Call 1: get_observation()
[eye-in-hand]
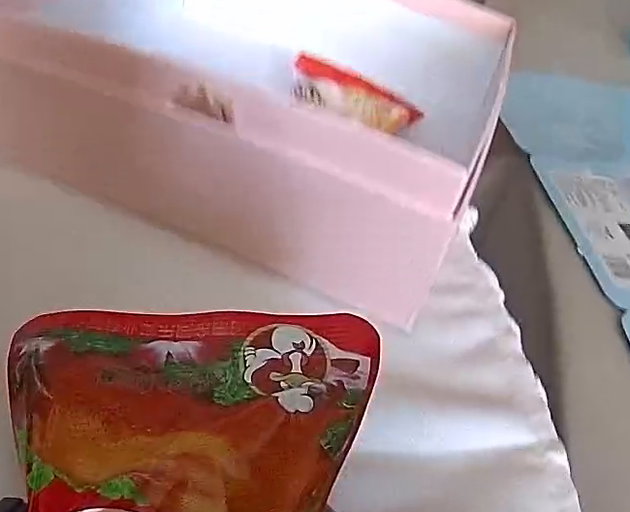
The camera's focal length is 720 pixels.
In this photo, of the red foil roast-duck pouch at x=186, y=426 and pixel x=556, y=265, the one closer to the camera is the red foil roast-duck pouch at x=186, y=426.
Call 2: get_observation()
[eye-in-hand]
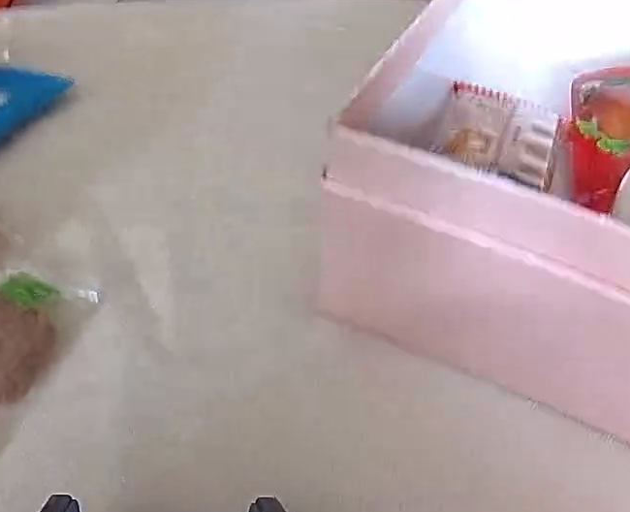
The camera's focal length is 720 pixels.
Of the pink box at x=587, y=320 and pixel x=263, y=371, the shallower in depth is the pink box at x=587, y=320.
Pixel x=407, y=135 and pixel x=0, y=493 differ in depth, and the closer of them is pixel x=0, y=493.
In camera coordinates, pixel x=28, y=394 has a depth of 19.6 centimetres.
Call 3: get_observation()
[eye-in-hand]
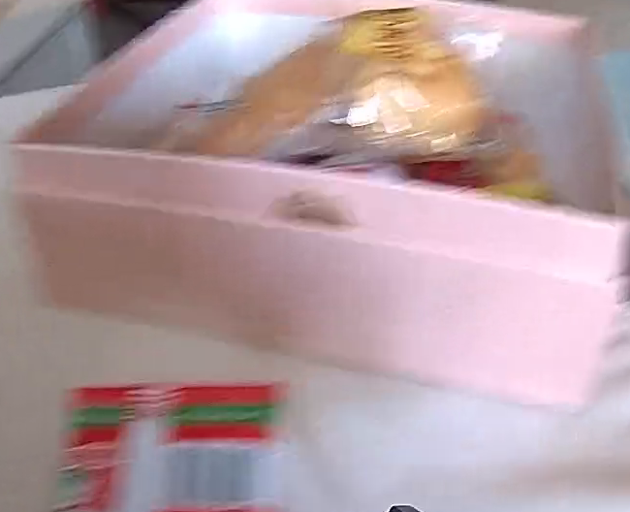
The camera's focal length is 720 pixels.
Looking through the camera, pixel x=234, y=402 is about 21.7 centimetres away.
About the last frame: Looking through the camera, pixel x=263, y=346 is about 23.7 centimetres away.
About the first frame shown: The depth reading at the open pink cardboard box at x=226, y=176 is 24.6 centimetres.
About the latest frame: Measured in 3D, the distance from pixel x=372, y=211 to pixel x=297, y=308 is 4.3 centimetres.
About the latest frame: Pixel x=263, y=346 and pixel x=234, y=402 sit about 2.6 centimetres from each other.
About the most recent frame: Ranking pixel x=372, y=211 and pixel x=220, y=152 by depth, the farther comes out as pixel x=220, y=152.
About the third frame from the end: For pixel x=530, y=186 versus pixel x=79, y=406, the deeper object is pixel x=530, y=186.
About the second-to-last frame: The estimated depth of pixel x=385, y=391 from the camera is 20.1 centimetres.
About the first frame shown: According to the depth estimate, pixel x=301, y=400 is 13.8 centimetres from the camera.
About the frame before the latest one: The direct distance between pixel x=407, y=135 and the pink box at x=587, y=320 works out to 9.3 centimetres.
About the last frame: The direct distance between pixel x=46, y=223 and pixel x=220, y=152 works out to 6.4 centimetres.
